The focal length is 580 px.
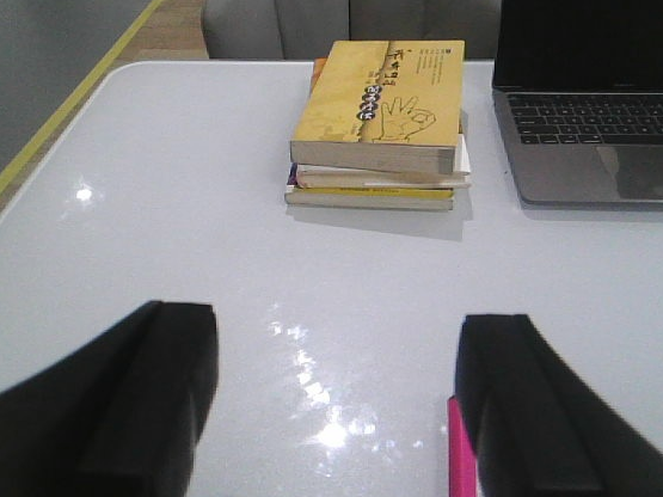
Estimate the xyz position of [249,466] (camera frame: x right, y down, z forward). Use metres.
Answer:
(-0.049, 0.129, 0.361)

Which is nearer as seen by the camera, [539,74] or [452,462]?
[452,462]

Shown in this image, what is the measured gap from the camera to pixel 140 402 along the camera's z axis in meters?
0.085

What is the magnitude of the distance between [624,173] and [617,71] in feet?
0.568

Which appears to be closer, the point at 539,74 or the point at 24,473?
the point at 24,473

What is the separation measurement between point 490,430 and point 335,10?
98.1 centimetres

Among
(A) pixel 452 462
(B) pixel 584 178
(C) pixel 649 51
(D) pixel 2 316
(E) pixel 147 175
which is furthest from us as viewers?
(C) pixel 649 51

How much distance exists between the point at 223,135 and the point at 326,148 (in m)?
0.175

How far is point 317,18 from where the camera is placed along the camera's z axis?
0.972 meters

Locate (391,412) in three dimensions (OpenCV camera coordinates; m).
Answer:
(0.038, 0.105, 0.383)

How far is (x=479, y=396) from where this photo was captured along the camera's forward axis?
0.097 meters

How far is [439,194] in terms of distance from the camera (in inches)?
20.44

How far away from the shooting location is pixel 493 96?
65.5 centimetres

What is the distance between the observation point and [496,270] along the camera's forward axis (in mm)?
471

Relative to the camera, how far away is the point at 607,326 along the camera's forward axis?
426 millimetres

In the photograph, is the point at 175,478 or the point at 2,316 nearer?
the point at 175,478

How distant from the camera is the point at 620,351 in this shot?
1.346 feet

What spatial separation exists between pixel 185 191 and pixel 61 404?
1.653ft

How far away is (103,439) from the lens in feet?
0.256

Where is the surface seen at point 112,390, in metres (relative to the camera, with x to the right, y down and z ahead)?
(-0.031, 0.020, 0.086)

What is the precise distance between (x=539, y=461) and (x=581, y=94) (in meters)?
0.659

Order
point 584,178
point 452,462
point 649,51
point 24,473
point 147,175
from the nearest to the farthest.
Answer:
point 24,473
point 452,462
point 584,178
point 147,175
point 649,51

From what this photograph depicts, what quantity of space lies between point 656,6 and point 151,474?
0.703 m
